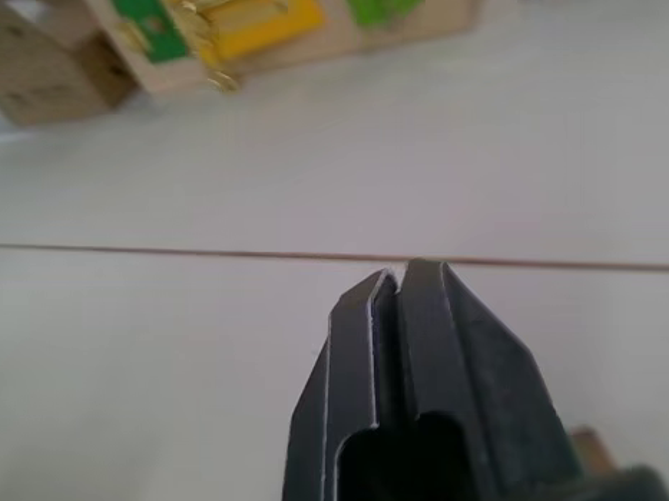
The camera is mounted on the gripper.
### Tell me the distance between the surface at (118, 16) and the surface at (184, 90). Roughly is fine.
7 cm.

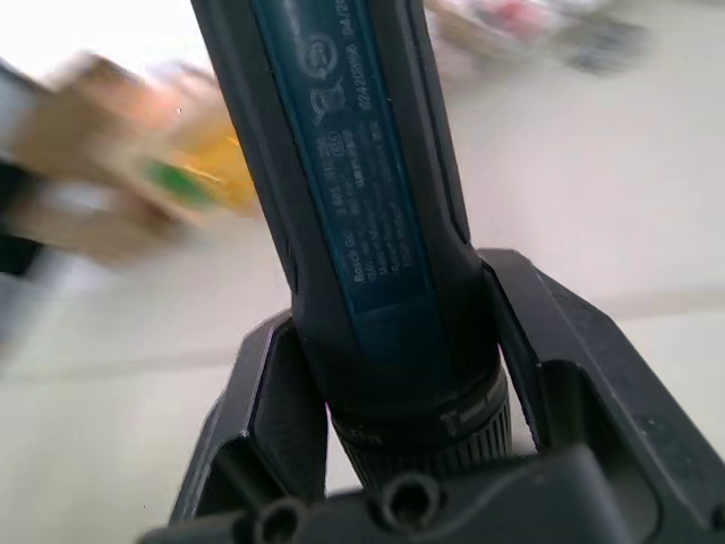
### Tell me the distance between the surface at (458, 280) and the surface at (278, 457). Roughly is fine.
4 cm.

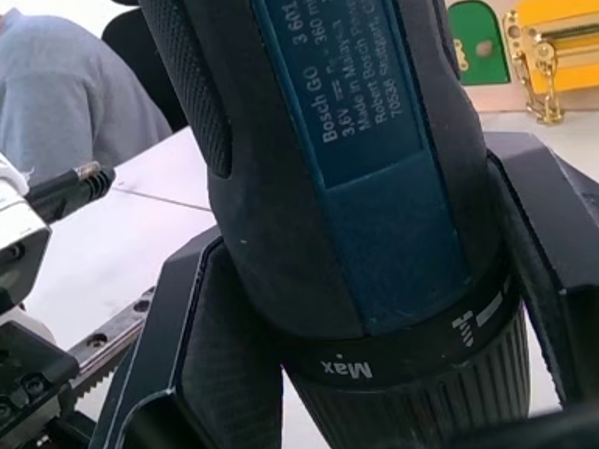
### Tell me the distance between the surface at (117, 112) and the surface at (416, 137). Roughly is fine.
98 cm.

